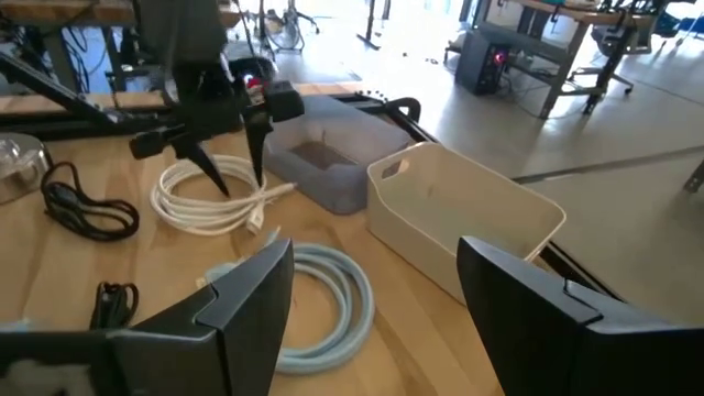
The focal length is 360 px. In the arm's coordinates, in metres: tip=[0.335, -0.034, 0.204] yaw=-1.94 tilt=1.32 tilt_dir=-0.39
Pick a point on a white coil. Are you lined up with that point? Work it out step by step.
White coil: at (215, 204)
Where the gripper would land if it went straight down: below the image
Offset right in the image ≈ -0.164 m
Offset up in the image ≈ 0.271 m
Image right, in the arm's axes = (cos(yaw), sin(yaw)) = (cos(-1.94), sin(-1.94)) = (-0.361, -0.933)
Image up, in the arm's axes = (-sin(yaw), cos(yaw)) = (0.933, -0.361)
Move = offset right * image right + offset up * image up = -0.164 * (-0.361, -0.933) + 0.271 * (0.933, -0.361) = (0.312, 0.055) m
Target = tip + move = (0.335, -0.034) + (0.312, 0.055) = (0.647, 0.021) m
Distance to move = sqrt(0.312^2 + 0.055^2) = 0.317 m
Lined up (within 0.02 m)? 0.317 >= 0.02, so no
